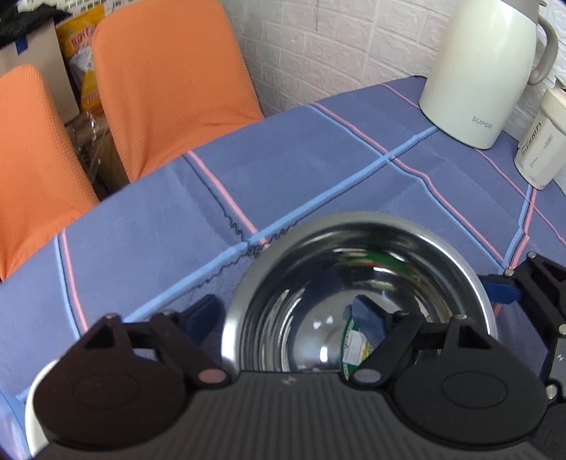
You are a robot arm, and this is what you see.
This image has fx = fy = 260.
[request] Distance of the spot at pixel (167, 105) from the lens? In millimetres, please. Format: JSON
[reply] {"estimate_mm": 521}
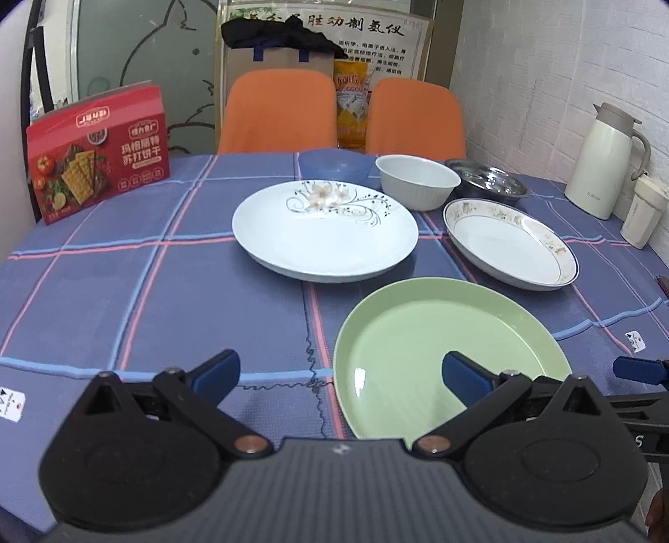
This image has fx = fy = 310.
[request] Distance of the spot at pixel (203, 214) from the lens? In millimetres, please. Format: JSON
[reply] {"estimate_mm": 339}
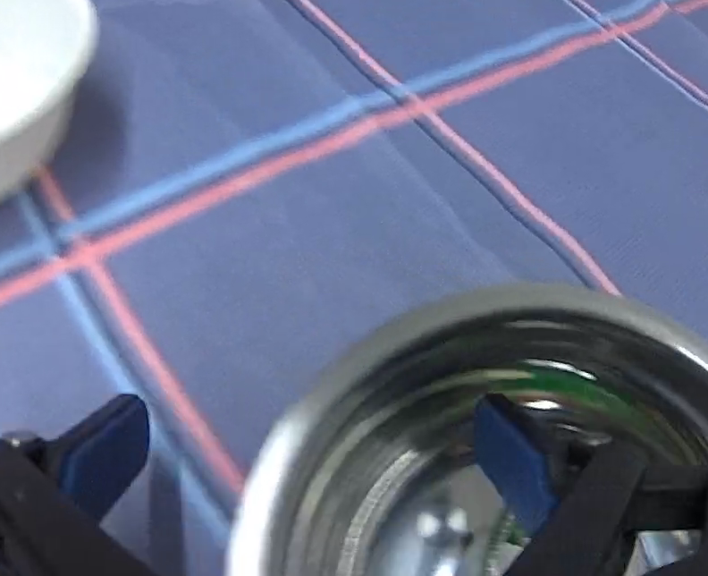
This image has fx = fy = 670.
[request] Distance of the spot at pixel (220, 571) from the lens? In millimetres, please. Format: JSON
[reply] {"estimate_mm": 160}
